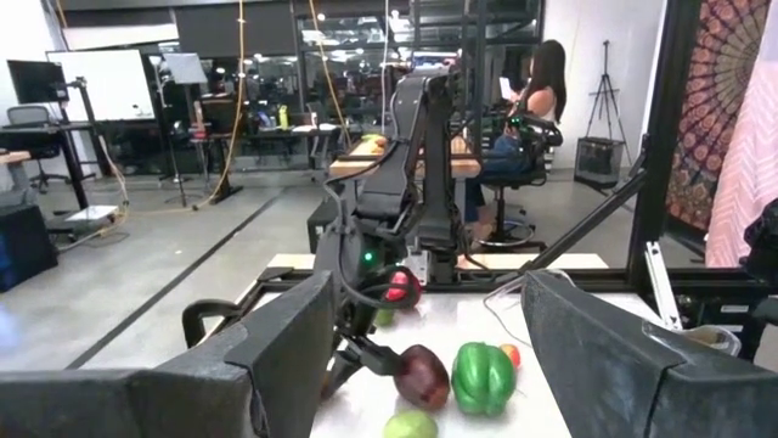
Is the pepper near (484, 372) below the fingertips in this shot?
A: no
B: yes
B

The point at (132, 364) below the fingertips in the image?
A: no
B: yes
B

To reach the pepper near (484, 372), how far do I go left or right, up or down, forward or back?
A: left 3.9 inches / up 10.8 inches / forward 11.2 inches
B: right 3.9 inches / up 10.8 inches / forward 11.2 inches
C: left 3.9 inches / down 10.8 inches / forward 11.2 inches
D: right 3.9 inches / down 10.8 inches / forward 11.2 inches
D

